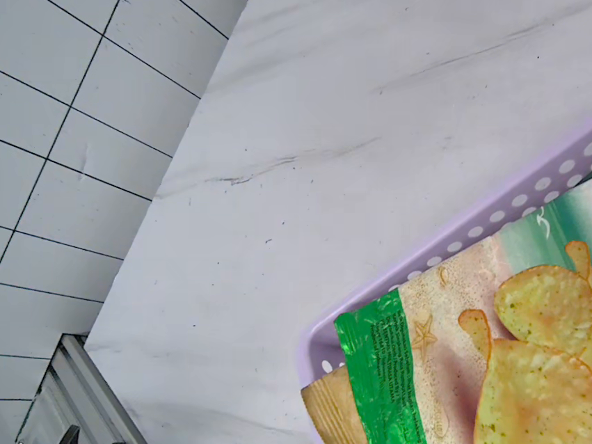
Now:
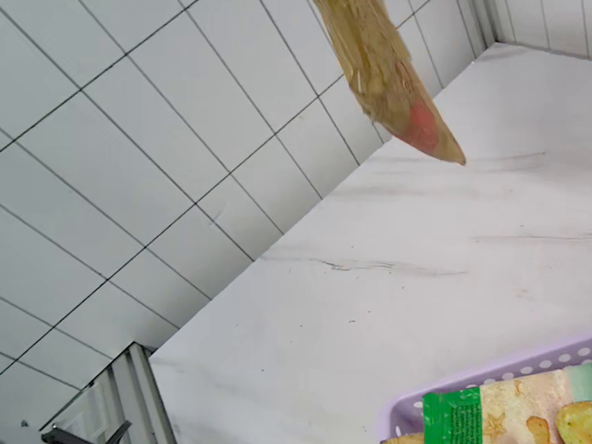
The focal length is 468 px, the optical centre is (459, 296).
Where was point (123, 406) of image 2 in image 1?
[76, 405]
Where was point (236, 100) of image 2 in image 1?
[25, 5]
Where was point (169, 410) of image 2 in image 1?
[119, 396]
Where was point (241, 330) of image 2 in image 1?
[160, 287]
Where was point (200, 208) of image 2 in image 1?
[56, 162]
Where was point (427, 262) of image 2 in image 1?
[331, 140]
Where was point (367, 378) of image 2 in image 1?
[300, 301]
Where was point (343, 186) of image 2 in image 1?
[217, 77]
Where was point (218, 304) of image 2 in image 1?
[130, 265]
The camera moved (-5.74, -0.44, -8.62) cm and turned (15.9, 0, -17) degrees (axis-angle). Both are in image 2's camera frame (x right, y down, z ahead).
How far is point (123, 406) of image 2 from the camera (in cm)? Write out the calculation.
In image 1: (76, 405)
Lens distortion: small, but non-square pixels can throw off triangulation
Estimated depth ~ 60.5 cm
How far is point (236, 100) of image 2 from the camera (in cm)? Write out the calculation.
In image 1: (25, 5)
Lens distortion: small, but non-square pixels can throw off triangulation
Estimated depth ~ 62.4 cm
